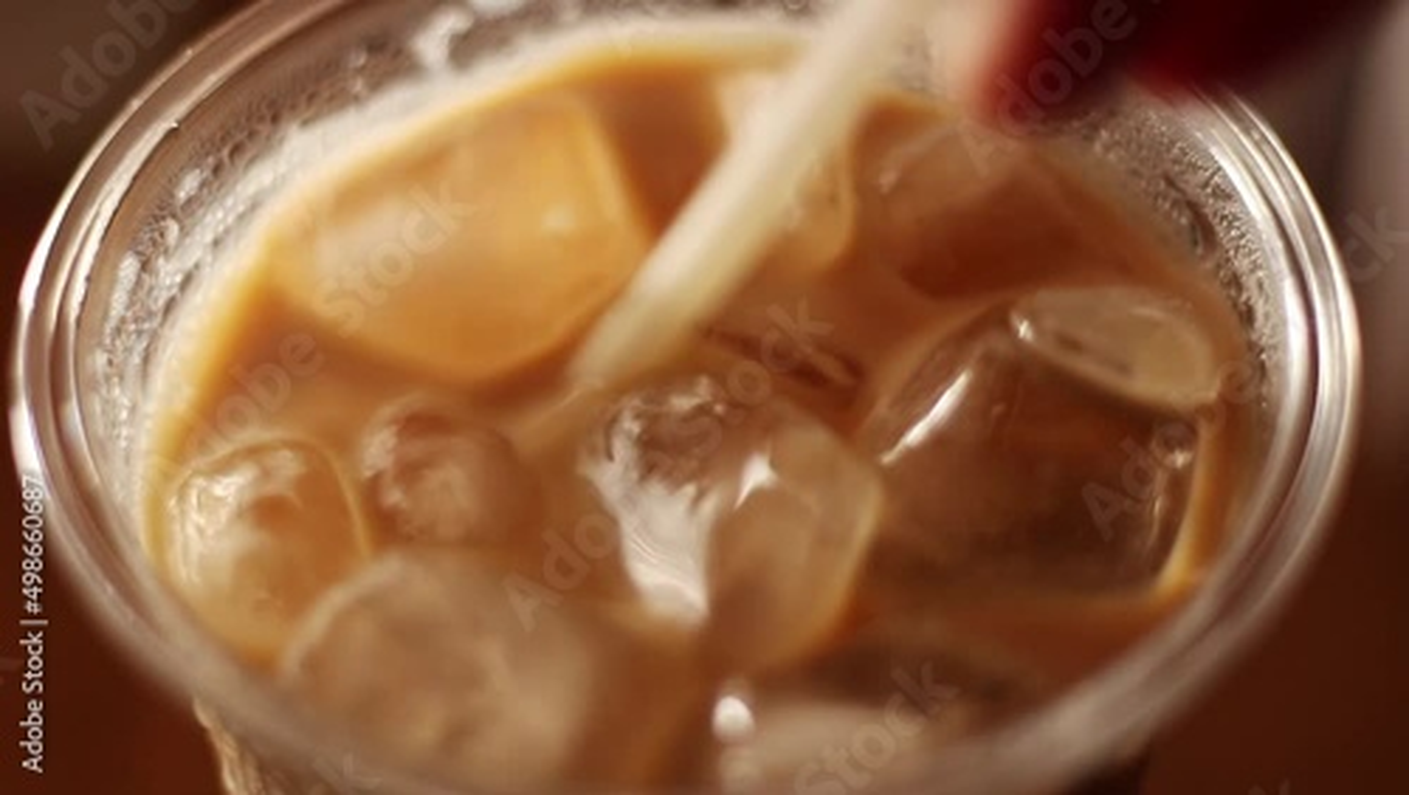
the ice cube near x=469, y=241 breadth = 3 cm.
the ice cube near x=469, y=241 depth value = 25 cm.
